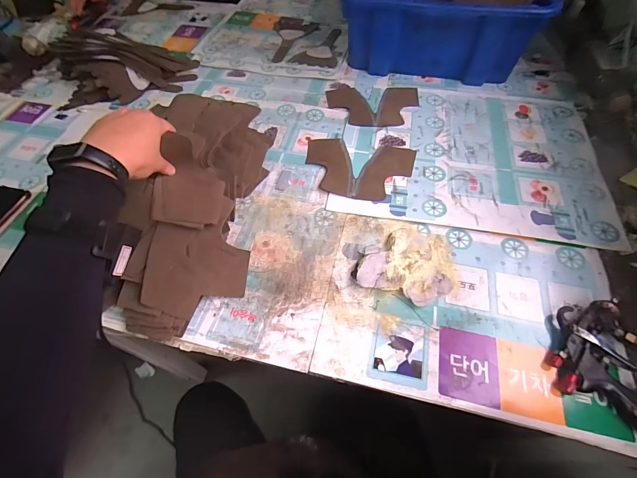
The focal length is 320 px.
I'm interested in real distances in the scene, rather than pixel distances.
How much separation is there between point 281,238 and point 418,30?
1.781ft

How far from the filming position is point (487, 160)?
583 mm

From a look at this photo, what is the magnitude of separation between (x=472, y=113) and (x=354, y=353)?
553 millimetres

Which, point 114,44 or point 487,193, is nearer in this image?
point 487,193

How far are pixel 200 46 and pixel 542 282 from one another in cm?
93.1

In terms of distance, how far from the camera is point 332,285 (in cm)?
46.1

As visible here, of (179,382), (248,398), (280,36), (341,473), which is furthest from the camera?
(179,382)

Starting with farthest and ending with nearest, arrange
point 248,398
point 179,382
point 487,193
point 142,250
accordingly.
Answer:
1. point 179,382
2. point 248,398
3. point 487,193
4. point 142,250

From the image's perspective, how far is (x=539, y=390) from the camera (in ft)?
1.241

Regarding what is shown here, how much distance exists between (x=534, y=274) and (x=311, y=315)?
1.058 feet

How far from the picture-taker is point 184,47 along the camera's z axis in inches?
34.34

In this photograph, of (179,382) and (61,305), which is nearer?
(61,305)

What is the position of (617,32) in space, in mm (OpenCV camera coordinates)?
(692, -479, 742)

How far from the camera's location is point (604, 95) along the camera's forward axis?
0.644 metres

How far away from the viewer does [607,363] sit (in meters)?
0.374

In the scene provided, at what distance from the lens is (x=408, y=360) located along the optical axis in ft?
1.305

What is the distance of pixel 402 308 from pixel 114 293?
394mm

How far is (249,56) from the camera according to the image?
0.813m

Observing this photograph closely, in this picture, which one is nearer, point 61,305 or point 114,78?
point 61,305

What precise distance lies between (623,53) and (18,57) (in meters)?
1.398

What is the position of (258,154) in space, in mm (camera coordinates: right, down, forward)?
(-95, -133, 505)

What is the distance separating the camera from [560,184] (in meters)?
0.541

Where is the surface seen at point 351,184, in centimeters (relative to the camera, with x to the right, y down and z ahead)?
(5.8, -9.5, 56.0)
